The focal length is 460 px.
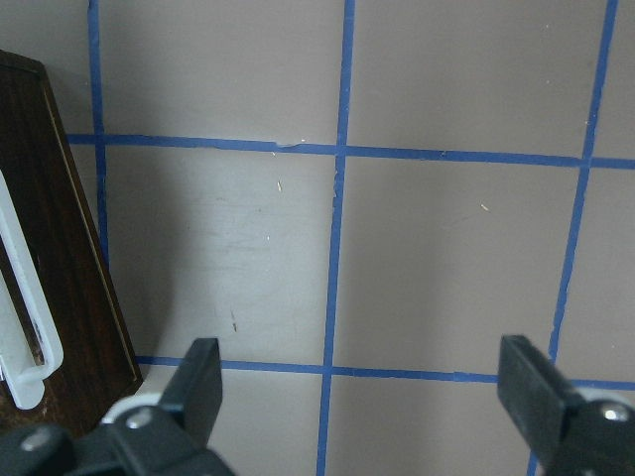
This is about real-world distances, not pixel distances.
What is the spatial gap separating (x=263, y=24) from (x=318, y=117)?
0.098 m

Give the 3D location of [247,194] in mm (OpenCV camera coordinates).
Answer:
(-78, -41, 462)

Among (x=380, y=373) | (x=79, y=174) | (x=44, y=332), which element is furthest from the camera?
(x=380, y=373)

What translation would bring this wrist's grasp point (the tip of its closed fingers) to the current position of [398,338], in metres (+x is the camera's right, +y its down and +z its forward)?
(0.066, 0.070, 0.333)

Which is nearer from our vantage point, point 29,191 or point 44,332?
point 44,332

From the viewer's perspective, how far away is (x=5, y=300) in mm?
315

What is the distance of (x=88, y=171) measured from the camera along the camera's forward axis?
45.8 cm

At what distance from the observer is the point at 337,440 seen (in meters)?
0.521

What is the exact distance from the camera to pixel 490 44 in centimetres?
42.6

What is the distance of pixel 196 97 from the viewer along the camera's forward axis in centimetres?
44.3

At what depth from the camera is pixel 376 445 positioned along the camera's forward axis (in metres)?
0.521

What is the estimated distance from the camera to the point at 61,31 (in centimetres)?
43.2

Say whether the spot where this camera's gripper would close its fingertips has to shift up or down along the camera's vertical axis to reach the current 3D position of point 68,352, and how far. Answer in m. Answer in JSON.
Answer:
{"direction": "down", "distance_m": 0.060}

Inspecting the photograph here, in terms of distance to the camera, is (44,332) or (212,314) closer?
(44,332)

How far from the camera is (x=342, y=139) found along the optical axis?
1.471 feet

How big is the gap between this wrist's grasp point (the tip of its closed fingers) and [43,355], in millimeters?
270

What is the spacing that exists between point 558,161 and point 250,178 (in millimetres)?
299

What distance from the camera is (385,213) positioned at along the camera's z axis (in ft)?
1.520

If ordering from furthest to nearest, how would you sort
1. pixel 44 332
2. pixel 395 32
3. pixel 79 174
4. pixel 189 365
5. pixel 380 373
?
pixel 380 373, pixel 79 174, pixel 395 32, pixel 44 332, pixel 189 365

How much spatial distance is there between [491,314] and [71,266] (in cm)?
41.1

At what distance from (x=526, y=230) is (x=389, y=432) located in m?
0.265

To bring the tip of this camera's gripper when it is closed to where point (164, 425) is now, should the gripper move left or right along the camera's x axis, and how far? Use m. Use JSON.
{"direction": "left", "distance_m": 0.046}

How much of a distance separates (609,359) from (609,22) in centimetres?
33.6

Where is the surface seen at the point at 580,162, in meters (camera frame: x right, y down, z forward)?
(0.246, -0.072, 0.448)

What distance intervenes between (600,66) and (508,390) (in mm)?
407

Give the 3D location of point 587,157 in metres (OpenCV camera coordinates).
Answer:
(0.252, -0.076, 0.446)

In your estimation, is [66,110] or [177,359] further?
[177,359]
